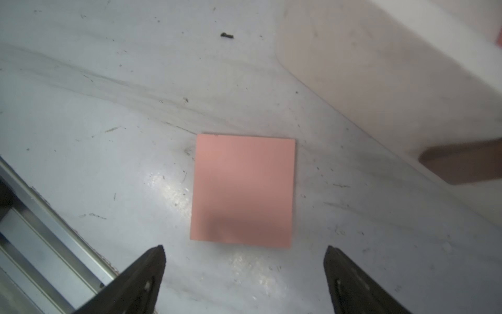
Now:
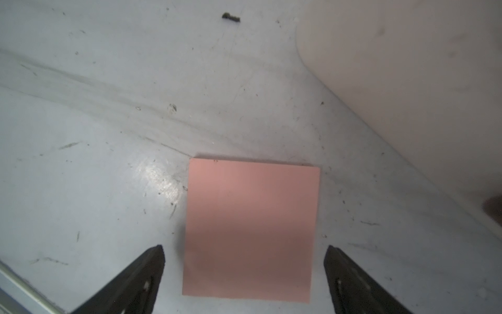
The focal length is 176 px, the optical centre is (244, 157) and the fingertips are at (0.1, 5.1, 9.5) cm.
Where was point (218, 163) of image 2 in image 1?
[218, 137]
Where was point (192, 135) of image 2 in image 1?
[199, 119]
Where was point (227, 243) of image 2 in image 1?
[225, 200]
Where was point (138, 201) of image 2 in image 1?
[159, 170]
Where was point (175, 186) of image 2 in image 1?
[186, 158]
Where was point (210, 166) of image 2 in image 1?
[212, 139]
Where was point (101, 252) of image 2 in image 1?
[130, 209]
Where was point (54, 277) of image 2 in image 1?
[96, 229]
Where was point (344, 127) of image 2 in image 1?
[315, 110]
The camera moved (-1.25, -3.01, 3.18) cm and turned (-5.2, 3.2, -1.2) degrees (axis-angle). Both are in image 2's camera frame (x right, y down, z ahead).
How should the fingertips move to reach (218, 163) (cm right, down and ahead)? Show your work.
Same point in image 1: (218, 137)
Lens distortion: small
Without the rotation = (218, 137) rotated by (5.2, -3.2, 1.2) degrees = (208, 120)
Parallax in y = 120 − 163 = -43 px
Pixels from centre = 120 − 157 = -37 px
Depth = (focal length × move down − pixels from centre × move ahead) / parallax = (176 × (-3.01) − (-37) × 3.18) / (-43) = (-529.76 − (-117.66)) / (-43) = -412.1 / (-43) = 9.6 cm
Right of the camera = (x − centre x) × depth / focal length = (218 − 244) × 9.6 / 176 = -1.4 cm
Down from the camera = (y − centre y) × depth / focal length = (163 − 157) × 9.6 / 176 = 0.3 cm
Offset = (right, down, depth) − fingertips = (-1.4, 0.3, 9.6) − (0.1, 5.1, 9.5) = (-1.5, -4.8, 0.1) cm
If I closed now, would that point be between the fingertips? no
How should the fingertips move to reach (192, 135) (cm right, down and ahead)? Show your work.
Same point in image 1: (199, 119)
Lens distortion: small
Without the rotation = (199, 119) rotated by (5.2, -3.2, 1.2) degrees = (188, 100)
Parallax in y = 100 − 135 = -35 px
Pixels from centre = 100 − 157 = -57 px
Depth = (focal length × move down − pixels from centre × move ahead) / parallax = (176 × (-3.01) − (-57) × 3.18) / (-35) = (-529.76 − (-181.26)) / (-35) = -348.5 / (-35) = 10.0 cm
Right of the camera ≈ -2.9 cm
Down from the camera ≈ -1.1 cm
Offset = (right, down, depth) − fingertips = (-2.9, -1.1, 10.0) − (0.1, 5.1, 9.5) = (-3.0, -6.2, 0.5) cm
If I closed now, would that point be between the fingertips? no
